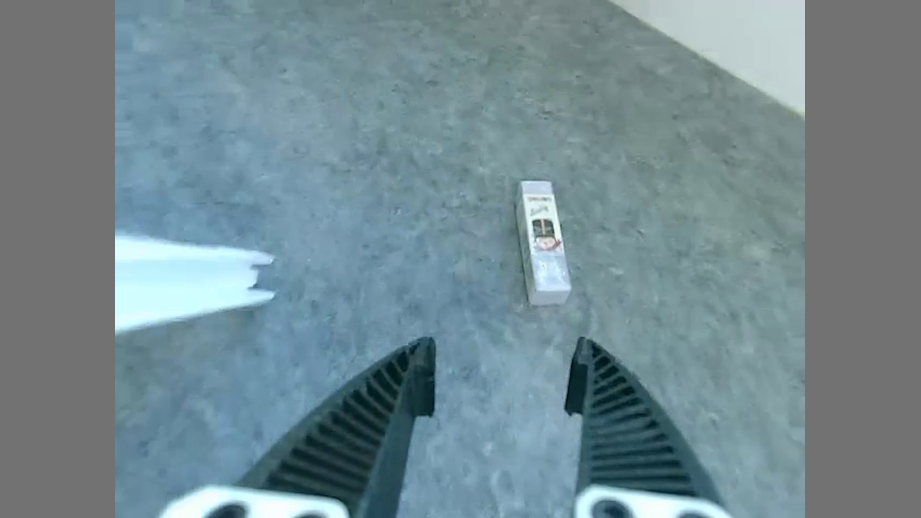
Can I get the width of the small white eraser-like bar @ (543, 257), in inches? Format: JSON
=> {"value_in": 0.8}
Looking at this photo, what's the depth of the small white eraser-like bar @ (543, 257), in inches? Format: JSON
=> {"value_in": 8.8}
